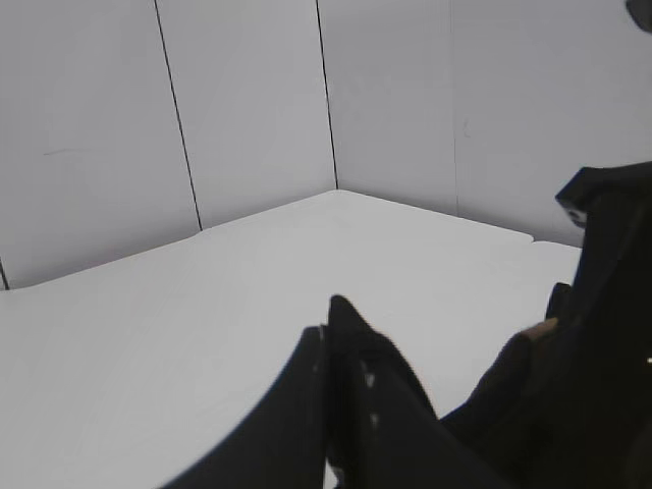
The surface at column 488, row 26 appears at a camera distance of 772 millimeters.
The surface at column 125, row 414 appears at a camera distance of 496 millimeters.
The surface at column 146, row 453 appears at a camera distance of 439 millimeters.
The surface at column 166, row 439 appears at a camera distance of 453 millimeters.
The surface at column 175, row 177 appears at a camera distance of 948 millimeters.
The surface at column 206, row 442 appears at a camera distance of 442 millimeters.
